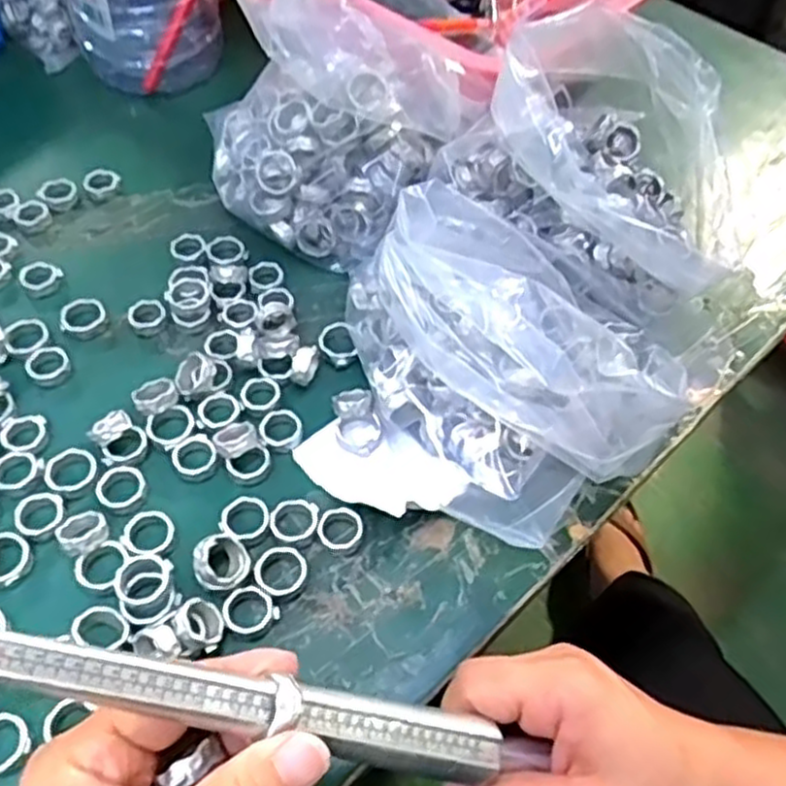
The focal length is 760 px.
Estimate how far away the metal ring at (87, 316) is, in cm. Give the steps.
Endpoints: (59, 318), (108, 318)
Actual size ≈ 2.6 cm
Apparent size = 108 - 59 = 49 px
Distance from the camera = focal length · actual size / apparent size = 760 · 2.6 / 49 = 40.3 cm
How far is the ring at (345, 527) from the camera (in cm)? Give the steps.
Endpoints: (316, 529), (363, 529)
Actual size ≈ 2.1 cm
Apparent size = 363 - 316 = 47 px
Distance from the camera = focal length · actual size / apparent size = 760 · 2.1 / 47 = 34.0 cm
